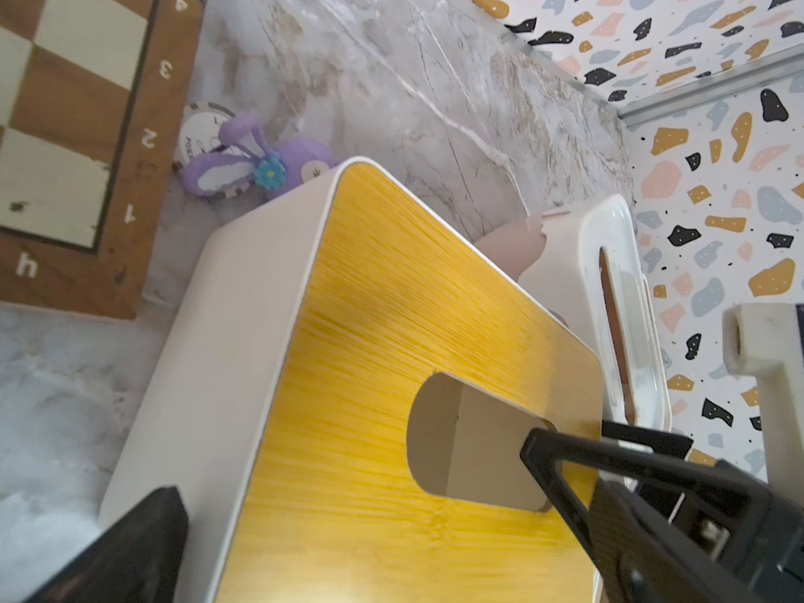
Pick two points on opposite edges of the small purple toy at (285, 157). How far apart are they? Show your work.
Real span ≈ 5.6 cm
Edge pixels: (200, 154), (334, 159)
Span in pixels = √((334 - 200)² + (159 - 154)²) = 134 px
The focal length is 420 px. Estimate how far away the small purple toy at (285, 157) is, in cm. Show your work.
Depth = focal length × real span / span in pixels = 420 × 5.6 / 134 = 17.6 cm
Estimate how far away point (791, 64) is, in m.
0.58
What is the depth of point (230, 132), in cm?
15.5
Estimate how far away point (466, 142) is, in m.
0.34
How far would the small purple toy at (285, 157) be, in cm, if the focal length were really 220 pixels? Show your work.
Depth = focal length × real span / span in pixels = 220 × 5.6 / 134 = 9.2 cm
